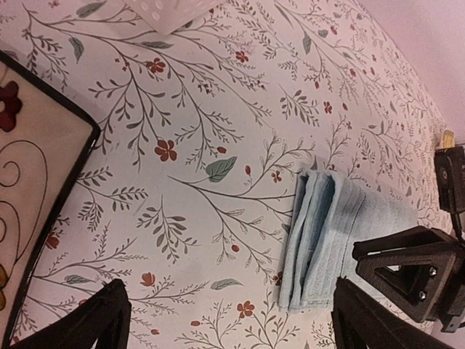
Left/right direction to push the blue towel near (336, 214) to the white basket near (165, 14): left.
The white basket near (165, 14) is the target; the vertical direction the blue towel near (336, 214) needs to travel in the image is up.
